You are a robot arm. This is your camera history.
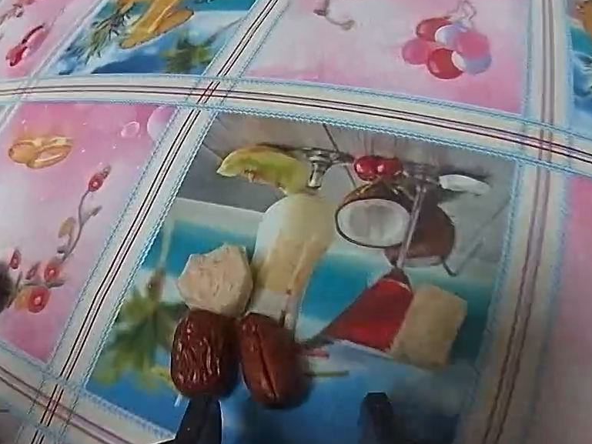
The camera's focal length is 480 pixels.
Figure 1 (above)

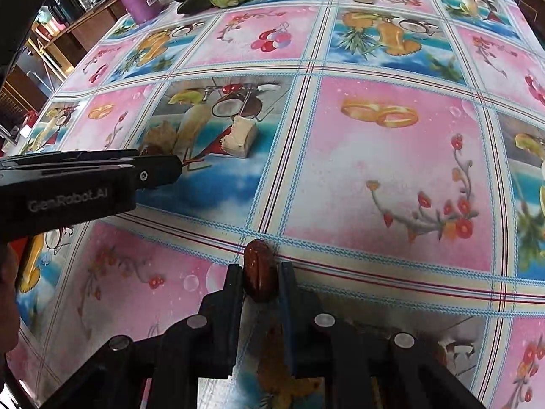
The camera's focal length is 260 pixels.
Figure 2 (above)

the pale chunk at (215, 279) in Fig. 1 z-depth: 15.0 cm
